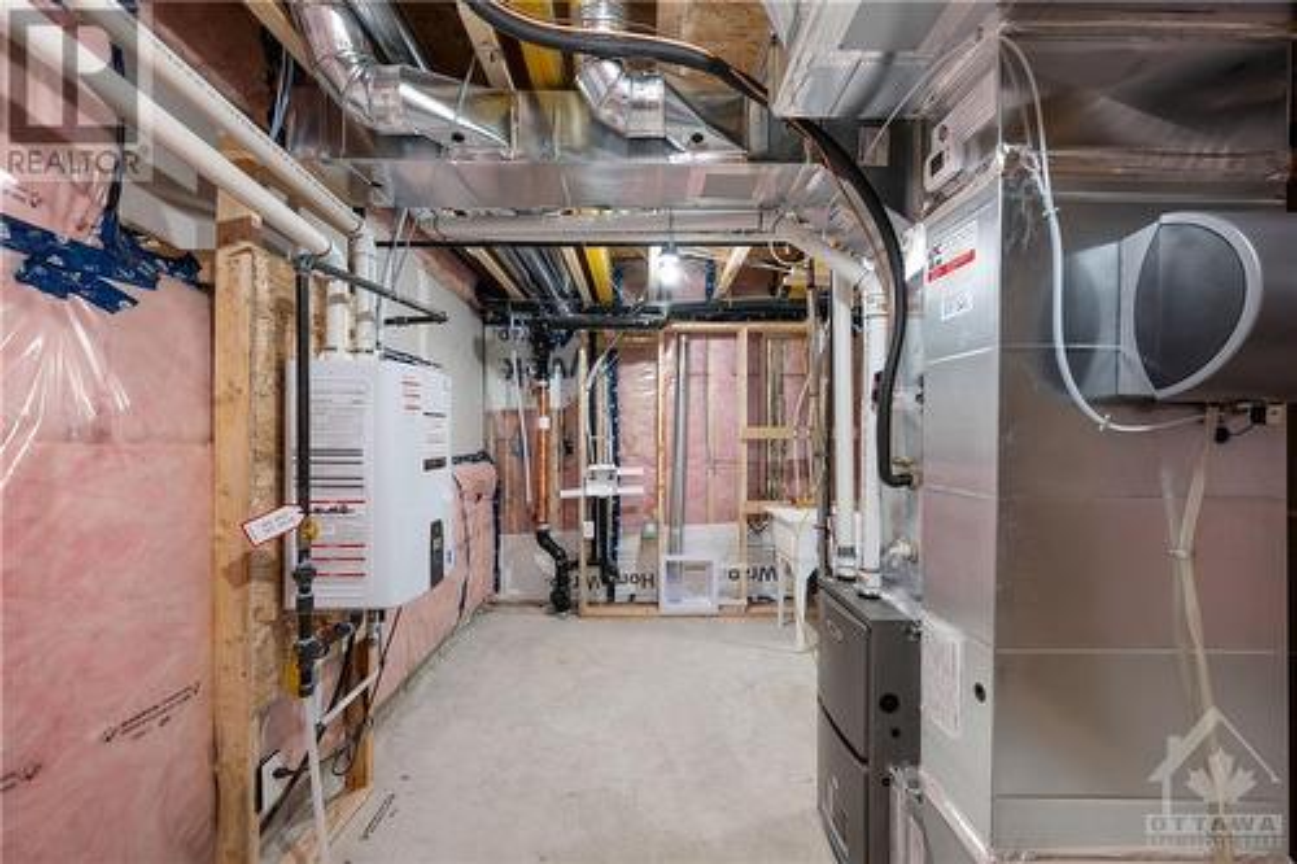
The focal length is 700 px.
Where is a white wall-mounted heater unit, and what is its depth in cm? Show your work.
Location: (377, 481)
Endpoints: (374, 608), (377, 361)
Span in pixels = √((377 - 374)² + (608 - 361)²) = 247 px
True span ≈ 63.7 cm
Depth = focal length × true span / span in pixels = 700 × 63.7 / 247 = 180.5 cm
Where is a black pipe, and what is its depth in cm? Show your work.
Location: (304, 491)
Endpoints: (304, 268), (304, 694)
Span in pixels = 694 - 268 = 426 px
True span ≈ 104.3 cm
Depth = focal length × true span / span in pixels = 700 × 104.3 / 426 = 171.4 cm
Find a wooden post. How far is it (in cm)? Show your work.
Location: (229, 533)
Endpoints: (224, 195), (234, 860)
Span in pixels = √((234 - 224)² + (860 - 195)²) = 665 px
True span ≈ 156.6 cm
Depth = focal length × true span / span in pixels = 700 × 156.6 / 665 = 164.8 cm
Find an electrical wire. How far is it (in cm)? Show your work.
Location: (1057, 265)
Endpoints: (999, 37), (1119, 432)
Span in pixels = √((1119 - 999)² + (432 - 37)²) = 413 px
True span ≈ 73.9 cm
Depth = focal length × true span / span in pixels = 700 × 73.9 / 413 = 125.3 cm
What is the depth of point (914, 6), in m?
1.200
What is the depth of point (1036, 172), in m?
1.248
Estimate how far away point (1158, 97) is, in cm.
126.5
